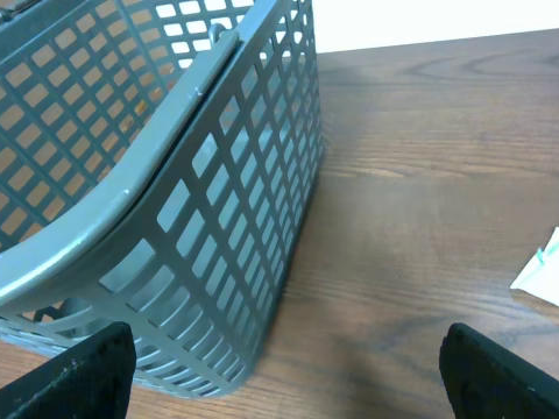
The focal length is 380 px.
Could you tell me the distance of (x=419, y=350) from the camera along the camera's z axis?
340 mm

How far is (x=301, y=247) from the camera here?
447 millimetres

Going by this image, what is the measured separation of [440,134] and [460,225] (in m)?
0.156

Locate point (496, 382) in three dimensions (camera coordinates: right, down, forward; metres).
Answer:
(0.040, 0.032, 0.069)

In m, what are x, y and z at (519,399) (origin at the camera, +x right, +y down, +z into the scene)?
(0.040, 0.032, 0.062)

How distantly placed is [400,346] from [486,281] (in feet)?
0.357

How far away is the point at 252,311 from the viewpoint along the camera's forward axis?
1.006ft

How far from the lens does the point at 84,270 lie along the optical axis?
0.477ft

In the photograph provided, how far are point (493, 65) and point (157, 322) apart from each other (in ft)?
2.031

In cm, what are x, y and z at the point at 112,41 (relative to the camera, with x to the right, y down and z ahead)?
(-20.5, -20.7, 46.5)

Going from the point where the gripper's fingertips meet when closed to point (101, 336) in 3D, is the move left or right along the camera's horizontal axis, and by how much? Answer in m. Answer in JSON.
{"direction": "left", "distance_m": 0.041}

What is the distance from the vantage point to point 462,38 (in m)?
0.651

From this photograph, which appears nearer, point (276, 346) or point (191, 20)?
point (276, 346)

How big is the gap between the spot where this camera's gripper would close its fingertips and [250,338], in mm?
231

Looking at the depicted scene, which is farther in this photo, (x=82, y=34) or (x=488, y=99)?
(x=488, y=99)

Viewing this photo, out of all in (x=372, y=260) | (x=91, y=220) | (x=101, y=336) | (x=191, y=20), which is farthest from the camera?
(x=191, y=20)

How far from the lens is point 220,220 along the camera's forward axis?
24.8 centimetres

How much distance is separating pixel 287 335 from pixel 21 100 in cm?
35.0

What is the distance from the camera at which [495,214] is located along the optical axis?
410 mm

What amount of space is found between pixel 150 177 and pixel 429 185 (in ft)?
1.295

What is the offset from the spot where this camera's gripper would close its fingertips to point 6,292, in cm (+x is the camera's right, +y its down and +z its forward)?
(-8.3, -0.9, 1.9)

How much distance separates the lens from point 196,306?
227 millimetres

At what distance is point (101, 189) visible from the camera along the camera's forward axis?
0.435 ft

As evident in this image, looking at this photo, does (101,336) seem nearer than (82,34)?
Yes

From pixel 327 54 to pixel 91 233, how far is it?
0.702m

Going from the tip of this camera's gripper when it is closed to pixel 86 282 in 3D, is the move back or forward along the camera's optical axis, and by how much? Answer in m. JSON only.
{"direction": "forward", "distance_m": 0.055}

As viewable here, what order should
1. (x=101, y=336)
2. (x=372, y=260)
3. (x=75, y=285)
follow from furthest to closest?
(x=372, y=260) > (x=75, y=285) > (x=101, y=336)
